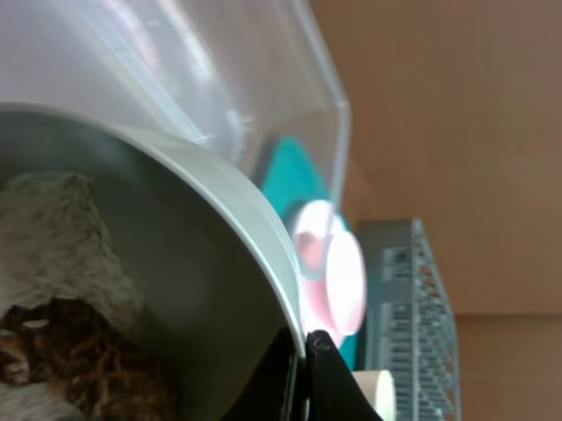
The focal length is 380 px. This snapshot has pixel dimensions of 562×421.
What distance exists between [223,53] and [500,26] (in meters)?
0.391

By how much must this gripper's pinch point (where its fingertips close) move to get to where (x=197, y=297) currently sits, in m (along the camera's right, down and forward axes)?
(-0.032, -0.006, 0.030)

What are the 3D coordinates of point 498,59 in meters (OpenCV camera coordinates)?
(0.311, -0.217, 0.522)

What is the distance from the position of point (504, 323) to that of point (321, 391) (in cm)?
126.4

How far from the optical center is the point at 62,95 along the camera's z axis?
0.738ft

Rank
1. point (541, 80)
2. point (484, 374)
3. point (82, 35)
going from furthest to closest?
point (484, 374) > point (541, 80) > point (82, 35)

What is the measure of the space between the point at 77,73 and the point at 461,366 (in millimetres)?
1202

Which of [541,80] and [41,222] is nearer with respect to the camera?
[41,222]

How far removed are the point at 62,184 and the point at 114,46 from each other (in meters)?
0.188

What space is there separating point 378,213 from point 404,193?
0.072 meters

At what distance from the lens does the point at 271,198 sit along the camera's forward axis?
411 mm

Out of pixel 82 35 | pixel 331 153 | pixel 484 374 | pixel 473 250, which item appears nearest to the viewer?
pixel 82 35

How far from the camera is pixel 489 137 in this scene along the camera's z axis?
0.626m

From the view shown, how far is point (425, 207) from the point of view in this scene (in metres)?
0.804

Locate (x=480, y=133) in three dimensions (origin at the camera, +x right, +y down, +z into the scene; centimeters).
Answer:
(34.1, -13.1, 62.7)

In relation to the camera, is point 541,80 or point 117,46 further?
point 541,80

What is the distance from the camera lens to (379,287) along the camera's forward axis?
594 millimetres

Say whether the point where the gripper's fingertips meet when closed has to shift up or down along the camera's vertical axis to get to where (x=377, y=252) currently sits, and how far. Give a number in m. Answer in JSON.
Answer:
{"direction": "down", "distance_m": 0.036}

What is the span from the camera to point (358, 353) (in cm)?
54.3

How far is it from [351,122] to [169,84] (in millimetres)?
432

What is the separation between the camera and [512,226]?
0.787 m

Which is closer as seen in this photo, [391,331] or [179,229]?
[179,229]

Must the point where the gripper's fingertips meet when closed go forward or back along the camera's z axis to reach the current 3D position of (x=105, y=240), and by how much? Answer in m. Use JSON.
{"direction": "forward", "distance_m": 0.024}

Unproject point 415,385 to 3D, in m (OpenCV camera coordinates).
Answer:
(0.177, 0.231, 0.489)

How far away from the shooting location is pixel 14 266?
0.110 meters

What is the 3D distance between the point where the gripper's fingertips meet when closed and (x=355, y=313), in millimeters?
407

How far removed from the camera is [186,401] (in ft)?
0.405
